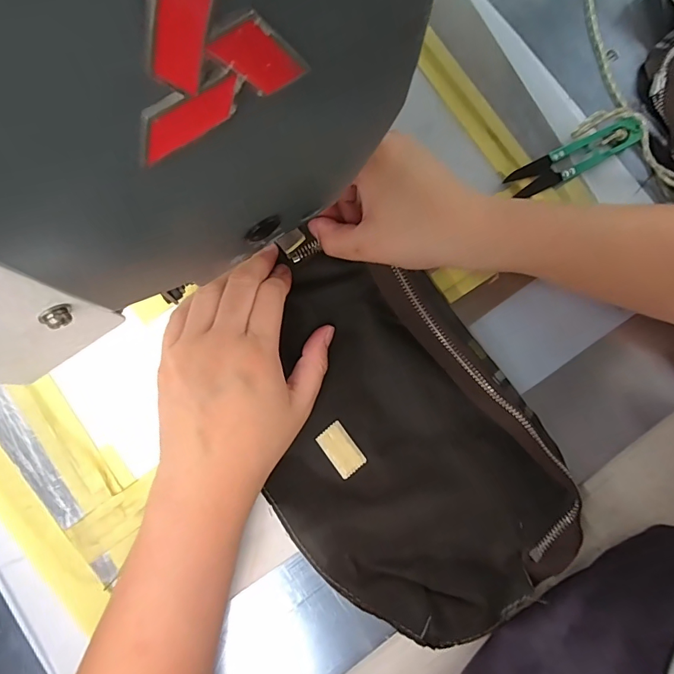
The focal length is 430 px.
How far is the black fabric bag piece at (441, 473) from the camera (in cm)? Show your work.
Edges: (292, 266), (537, 584)
Actual size: about 24.8 cm
Size in the image = sqrt((537 - 292)^2 + (584 - 266)^2) = 401 px
Distance from the camera = focal length * actual size / size in the image = 430 * 24.8 / 401 = 26.6 cm
